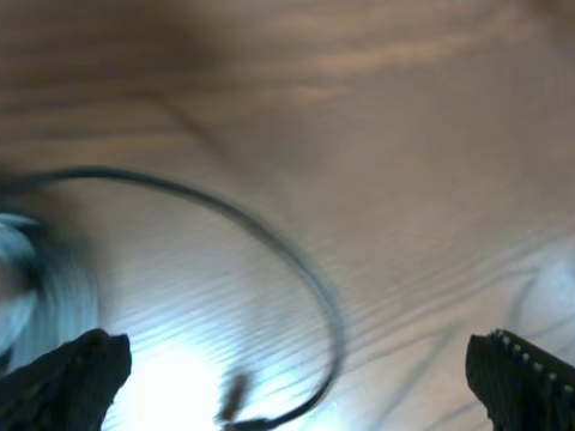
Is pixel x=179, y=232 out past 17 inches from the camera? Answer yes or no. no
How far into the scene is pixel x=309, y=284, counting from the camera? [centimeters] 24.2 centimeters
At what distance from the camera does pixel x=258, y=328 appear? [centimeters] 23.1 centimeters
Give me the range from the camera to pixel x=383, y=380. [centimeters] 26.0 centimeters
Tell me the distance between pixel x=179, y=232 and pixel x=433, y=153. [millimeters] 180 millimeters
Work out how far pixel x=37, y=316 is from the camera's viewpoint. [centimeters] 19.5 centimeters
